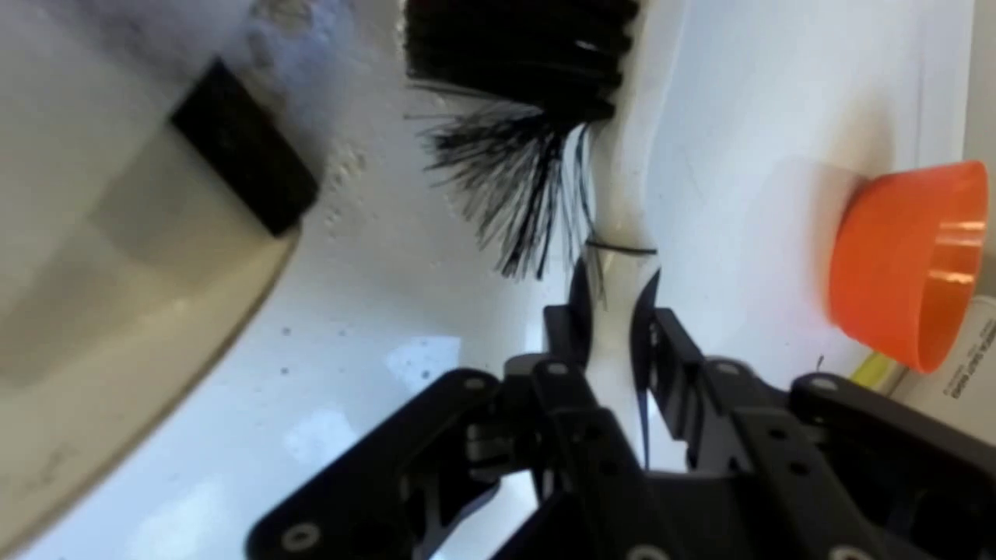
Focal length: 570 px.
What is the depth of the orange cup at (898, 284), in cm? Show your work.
Real span ≈ 10.2 cm
Edge pixels: (880, 353), (930, 168)
Span in the image = √((930 - 880)² + (353 - 168)²) = 192 px
Distance from the camera = focal length × real span / span in the image = 570 × 10.2 / 192 = 30.3 cm
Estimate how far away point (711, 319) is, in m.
0.26
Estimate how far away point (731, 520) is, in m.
0.09
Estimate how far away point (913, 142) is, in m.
0.36
